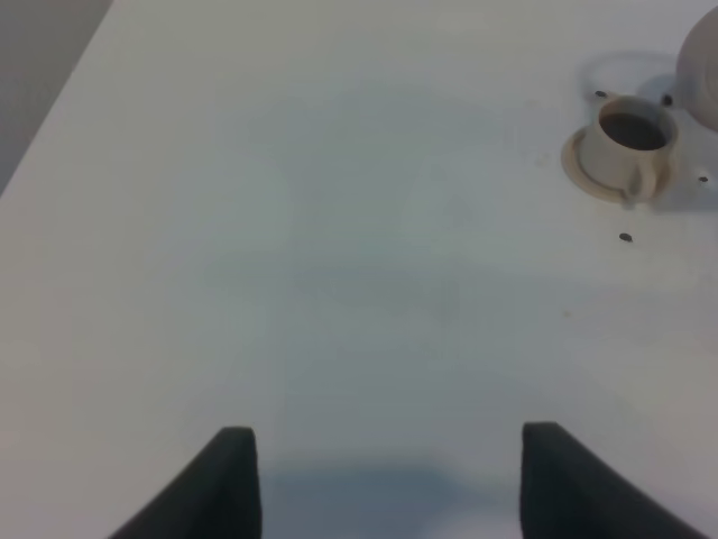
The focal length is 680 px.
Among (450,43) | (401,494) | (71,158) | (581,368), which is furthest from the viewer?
(450,43)

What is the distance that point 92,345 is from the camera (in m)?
0.373

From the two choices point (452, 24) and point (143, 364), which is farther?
point (452, 24)

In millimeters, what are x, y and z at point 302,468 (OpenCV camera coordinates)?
(-27, 100, 337)

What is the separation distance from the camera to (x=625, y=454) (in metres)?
0.345

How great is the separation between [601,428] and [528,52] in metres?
0.294

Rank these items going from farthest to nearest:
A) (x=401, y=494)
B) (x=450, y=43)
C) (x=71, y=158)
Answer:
(x=450, y=43)
(x=71, y=158)
(x=401, y=494)

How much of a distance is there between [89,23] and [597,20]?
400 mm

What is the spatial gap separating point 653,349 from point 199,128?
0.316 meters

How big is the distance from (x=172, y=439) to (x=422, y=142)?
24.9 cm

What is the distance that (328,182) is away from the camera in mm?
441

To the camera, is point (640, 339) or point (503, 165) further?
point (503, 165)

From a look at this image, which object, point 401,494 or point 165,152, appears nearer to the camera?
point 401,494

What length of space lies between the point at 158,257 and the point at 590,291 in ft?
0.834

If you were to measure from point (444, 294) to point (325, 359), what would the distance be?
0.263ft

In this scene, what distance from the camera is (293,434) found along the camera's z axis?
0.347 m

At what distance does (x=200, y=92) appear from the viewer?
48.5 centimetres

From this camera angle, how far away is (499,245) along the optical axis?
41.6cm

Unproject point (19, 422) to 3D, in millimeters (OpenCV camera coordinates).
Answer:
(-171, 79, 348)

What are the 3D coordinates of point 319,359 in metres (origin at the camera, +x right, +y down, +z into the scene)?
(-0.021, 0.051, 0.370)

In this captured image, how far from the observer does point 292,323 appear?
383mm

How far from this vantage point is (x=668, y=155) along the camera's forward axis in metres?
0.424

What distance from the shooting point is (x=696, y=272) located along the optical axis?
40.8 cm
